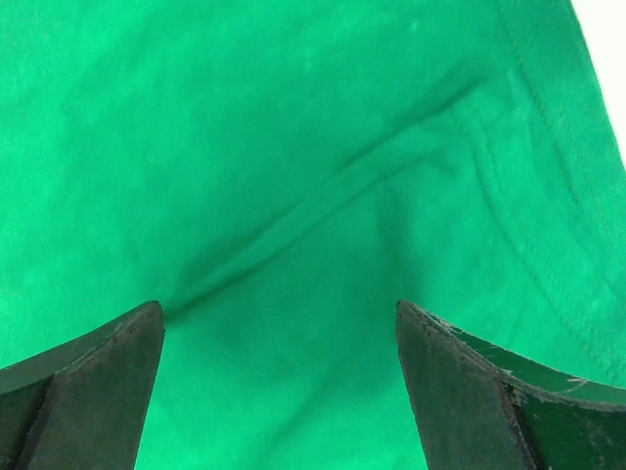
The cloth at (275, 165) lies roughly 2.1 in from the fingertips.
